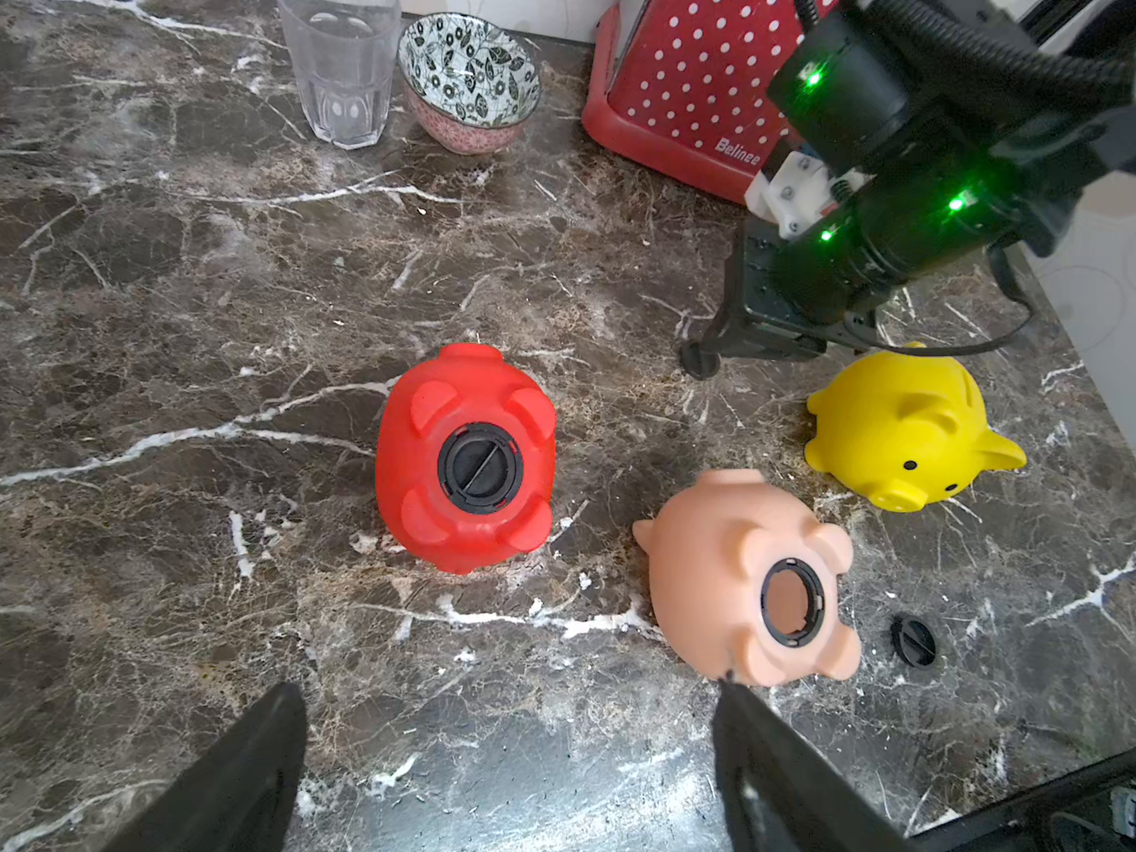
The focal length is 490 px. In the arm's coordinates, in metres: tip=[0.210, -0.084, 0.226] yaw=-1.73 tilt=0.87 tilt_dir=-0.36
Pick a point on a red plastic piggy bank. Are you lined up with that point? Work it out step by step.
Red plastic piggy bank: at (464, 458)
Spot straight below the gripper: (424, 664)
Gap right in the picture ≈ 0.007 m
Gap up in the picture ≈ 0.093 m
Picture right, in the arm's axes = (cos(yaw), sin(yaw)) = (cos(-1.73), sin(-1.73)) = (-0.159, -0.987)
Picture up, in the arm's axes = (-sin(yaw), cos(yaw)) = (0.987, -0.159)
Move = gap right · picture right + gap up · picture up = 0.007 · (-0.159, -0.987) + 0.093 · (0.987, -0.159) = (0.091, -0.022) m
Goal = tip + move = (0.210, -0.084) + (0.091, -0.022) = (0.301, -0.106) m
Distance to move = √(0.091² + (-0.022)²) = 0.094 m
Lined up (within 0.02 m)? 0.094 ≥ 0.02, so no
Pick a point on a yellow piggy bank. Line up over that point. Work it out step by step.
Yellow piggy bank: at (904, 443)
Spot straight below the gripper: (424, 664)
Gap right in the picture ≈ 0.318 m
Gap up in the picture ≈ 0.132 m
Picture right, in the arm's axes = (cos(yaw), sin(yaw)) = (cos(-1.73), sin(-1.73)) = (-0.159, -0.987)
Picture up, in the arm's axes = (-sin(yaw), cos(yaw)) = (0.987, -0.159)
Move = gap right · picture right + gap up · picture up = 0.318 · (-0.159, -0.987) + 0.132 · (0.987, -0.159) = (0.080, -0.335) m
Goal = tip + move = (0.210, -0.084) + (0.080, -0.335) = (0.290, -0.419) m
Distance to move = √(0.080² + (-0.335)²) = 0.344 m
Lined up before moving (within 0.02 m)? 0.344 ≥ 0.02, so no
